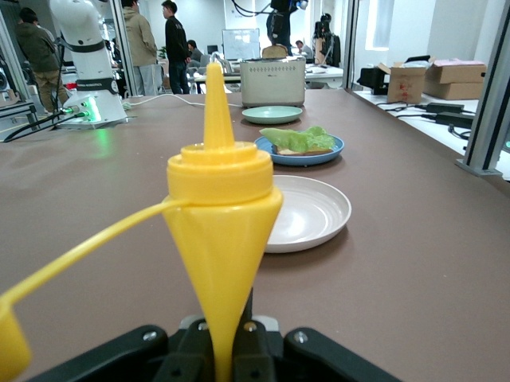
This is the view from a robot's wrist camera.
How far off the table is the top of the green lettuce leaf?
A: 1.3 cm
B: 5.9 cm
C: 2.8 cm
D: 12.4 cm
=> B
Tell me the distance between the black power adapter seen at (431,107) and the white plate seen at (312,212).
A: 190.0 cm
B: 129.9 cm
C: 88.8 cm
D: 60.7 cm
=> C
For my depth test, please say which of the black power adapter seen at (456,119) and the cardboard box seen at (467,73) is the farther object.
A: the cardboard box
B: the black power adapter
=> A
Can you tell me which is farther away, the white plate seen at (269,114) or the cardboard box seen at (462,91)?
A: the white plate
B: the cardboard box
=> B
